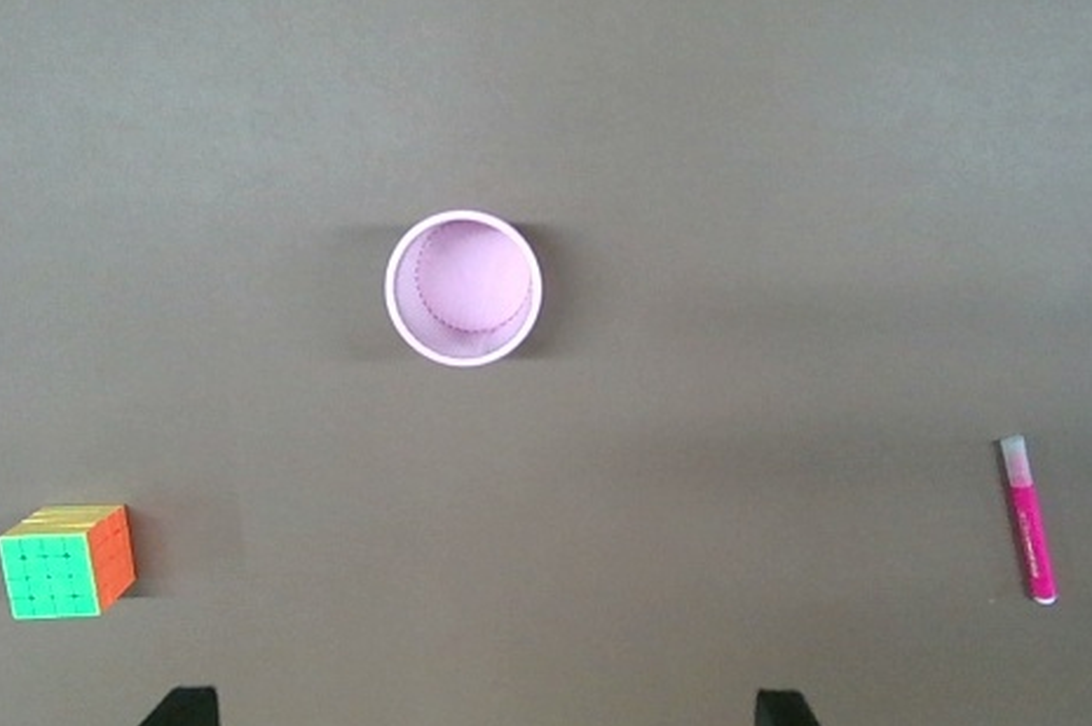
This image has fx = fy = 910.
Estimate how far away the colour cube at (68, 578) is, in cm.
63.4
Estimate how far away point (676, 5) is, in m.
0.580
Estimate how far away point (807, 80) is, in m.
0.591
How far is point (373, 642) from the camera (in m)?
0.677
